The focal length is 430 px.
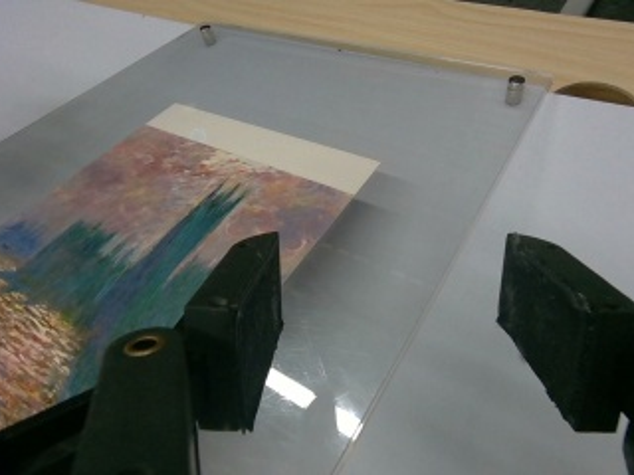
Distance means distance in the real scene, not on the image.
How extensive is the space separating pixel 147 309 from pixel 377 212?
105 millimetres

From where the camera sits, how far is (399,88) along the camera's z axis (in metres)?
0.24

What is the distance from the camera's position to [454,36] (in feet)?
0.94

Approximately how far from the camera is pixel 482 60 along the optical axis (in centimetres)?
26.4

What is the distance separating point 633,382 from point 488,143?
0.16m

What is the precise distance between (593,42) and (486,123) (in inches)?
4.52

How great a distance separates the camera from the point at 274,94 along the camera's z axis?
0.27 m

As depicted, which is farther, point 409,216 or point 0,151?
point 0,151

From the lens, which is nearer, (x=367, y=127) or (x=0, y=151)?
(x=367, y=127)

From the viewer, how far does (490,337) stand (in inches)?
6.17

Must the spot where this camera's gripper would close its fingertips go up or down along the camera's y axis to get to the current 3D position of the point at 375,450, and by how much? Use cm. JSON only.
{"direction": "down", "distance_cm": 6.7}

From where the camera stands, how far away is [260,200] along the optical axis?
177 mm

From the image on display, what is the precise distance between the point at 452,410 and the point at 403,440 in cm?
2.0

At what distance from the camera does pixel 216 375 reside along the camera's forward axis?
72 mm

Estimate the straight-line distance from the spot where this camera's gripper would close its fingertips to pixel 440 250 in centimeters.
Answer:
7.8

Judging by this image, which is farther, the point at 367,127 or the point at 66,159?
the point at 66,159

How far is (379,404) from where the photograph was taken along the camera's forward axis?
6.12 inches

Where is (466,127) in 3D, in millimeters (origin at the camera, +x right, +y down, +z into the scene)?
(76, -56, 213)

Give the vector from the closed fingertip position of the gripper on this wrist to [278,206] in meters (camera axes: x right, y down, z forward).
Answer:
(-0.034, -0.019, 0.061)

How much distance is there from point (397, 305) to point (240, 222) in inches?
2.78

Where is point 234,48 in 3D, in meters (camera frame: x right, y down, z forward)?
(-0.057, -0.134, 0.309)

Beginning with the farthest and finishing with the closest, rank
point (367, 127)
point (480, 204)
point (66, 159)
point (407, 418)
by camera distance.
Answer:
1. point (66, 159)
2. point (367, 127)
3. point (480, 204)
4. point (407, 418)

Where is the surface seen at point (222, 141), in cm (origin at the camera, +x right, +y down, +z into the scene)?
(-4.4, -4.6, 21.1)

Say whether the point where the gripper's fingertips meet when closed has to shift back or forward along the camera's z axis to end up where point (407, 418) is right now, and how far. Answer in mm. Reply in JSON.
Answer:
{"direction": "forward", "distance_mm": 39}

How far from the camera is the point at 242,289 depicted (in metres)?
0.07

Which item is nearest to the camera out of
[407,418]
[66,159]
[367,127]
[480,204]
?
[407,418]

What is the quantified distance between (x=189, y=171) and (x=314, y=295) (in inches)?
3.12
